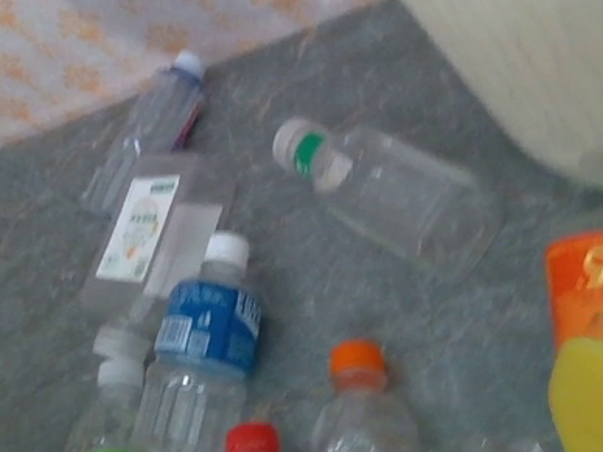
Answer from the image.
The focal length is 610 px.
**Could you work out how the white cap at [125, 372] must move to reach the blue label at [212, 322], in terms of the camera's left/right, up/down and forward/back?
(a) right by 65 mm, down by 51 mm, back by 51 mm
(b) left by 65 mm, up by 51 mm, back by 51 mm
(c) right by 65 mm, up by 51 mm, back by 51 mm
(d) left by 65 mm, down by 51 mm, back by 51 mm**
(c)

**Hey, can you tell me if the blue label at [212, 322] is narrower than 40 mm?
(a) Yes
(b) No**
(b)

